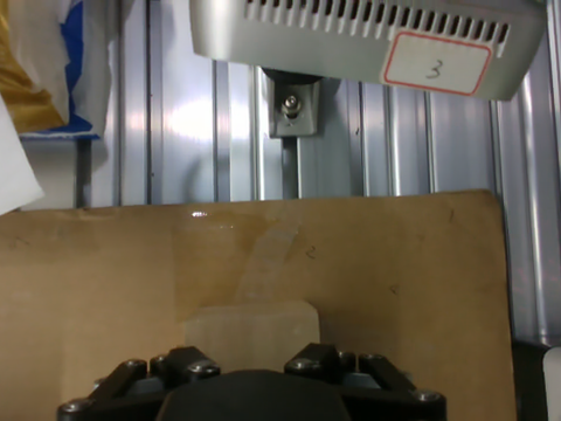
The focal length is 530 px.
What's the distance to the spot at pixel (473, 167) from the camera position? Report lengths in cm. 31.1 centimetres
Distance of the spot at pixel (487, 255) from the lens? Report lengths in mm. 301 millimetres
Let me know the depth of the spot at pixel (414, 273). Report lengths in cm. 29.7 centimetres
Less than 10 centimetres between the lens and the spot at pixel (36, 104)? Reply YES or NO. NO
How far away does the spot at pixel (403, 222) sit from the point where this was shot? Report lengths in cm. 29.9 centimetres
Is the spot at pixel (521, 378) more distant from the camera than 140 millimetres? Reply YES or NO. YES
